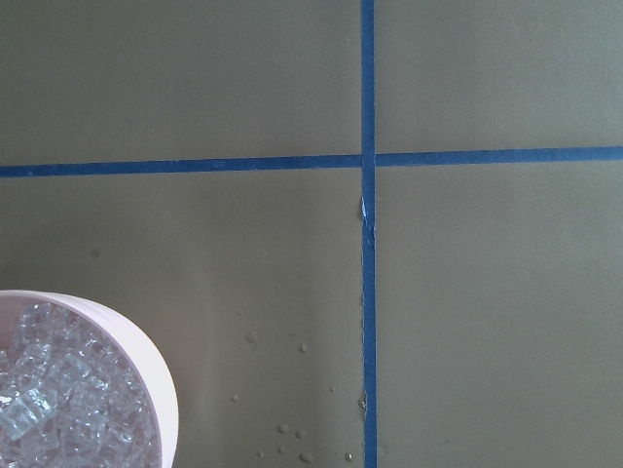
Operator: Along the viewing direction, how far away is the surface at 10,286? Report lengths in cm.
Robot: 39.5
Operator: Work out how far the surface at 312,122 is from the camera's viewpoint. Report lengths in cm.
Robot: 36.3
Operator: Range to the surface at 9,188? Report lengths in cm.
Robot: 39.3
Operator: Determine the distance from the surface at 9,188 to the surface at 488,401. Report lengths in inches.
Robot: 17.3
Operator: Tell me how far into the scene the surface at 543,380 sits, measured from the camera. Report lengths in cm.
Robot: 34.7
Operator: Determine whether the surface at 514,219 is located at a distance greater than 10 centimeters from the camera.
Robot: Yes.
